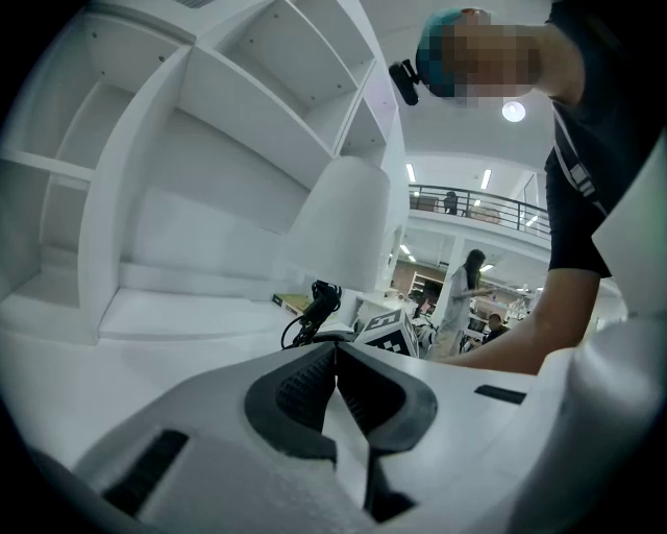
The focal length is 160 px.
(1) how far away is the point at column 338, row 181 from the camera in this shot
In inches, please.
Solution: 7.2 in
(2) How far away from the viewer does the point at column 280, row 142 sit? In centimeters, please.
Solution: 34.9 cm
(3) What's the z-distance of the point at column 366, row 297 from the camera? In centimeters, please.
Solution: 136.8 cm
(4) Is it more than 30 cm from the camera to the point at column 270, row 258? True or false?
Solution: true
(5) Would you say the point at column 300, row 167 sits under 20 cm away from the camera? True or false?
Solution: false
